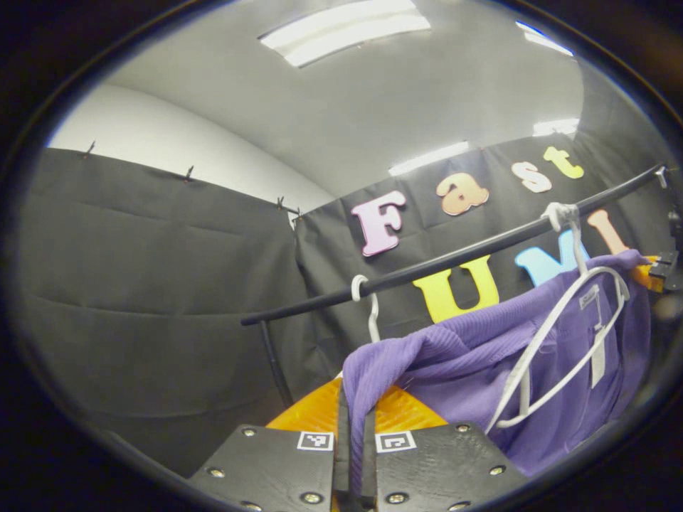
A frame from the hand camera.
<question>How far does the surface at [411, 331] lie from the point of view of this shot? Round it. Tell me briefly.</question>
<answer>The surface at [411, 331] appears at a camera distance of 32in.</answer>
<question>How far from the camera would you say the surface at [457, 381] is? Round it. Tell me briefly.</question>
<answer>From where the picture was taken, the surface at [457, 381] is about 5in away.</answer>
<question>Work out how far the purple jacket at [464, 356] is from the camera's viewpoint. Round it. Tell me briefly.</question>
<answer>From the viewpoint of this photo, the purple jacket at [464, 356] is 5in away.</answer>
